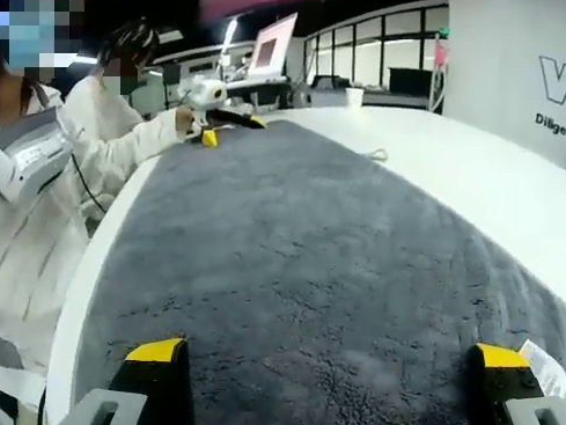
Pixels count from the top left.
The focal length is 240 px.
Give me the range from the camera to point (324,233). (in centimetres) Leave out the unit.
19.0
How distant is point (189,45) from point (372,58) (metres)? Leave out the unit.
4.842
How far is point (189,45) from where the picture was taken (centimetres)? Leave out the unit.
532.5
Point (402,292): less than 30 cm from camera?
Yes
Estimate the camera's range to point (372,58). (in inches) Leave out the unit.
162.8
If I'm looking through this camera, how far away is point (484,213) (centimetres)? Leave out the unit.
19.9
